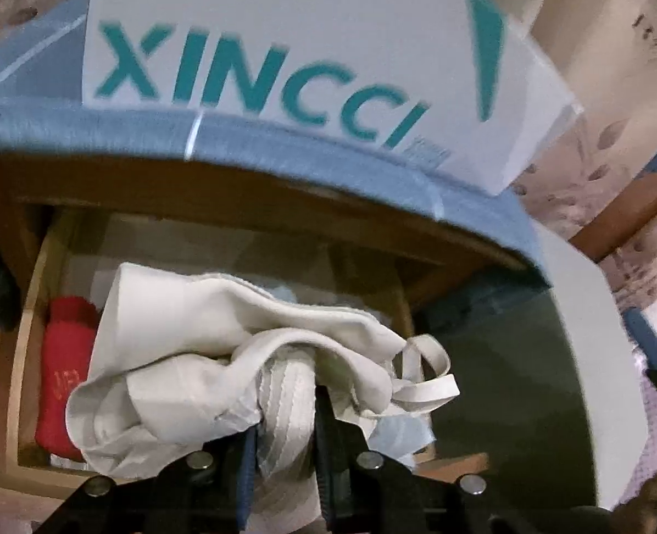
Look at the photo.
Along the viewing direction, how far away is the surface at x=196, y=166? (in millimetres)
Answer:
I'd say 121 mm.
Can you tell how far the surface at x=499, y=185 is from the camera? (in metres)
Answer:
Depth: 0.230 m.
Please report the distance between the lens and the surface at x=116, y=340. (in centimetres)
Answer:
It's roughly 6.7 cm from the lens.
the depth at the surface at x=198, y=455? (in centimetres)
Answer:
I'd say 7.3 cm.
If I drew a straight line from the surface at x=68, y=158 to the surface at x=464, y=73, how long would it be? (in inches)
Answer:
Looks like 7.1 in.
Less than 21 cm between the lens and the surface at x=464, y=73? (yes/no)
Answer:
Yes.
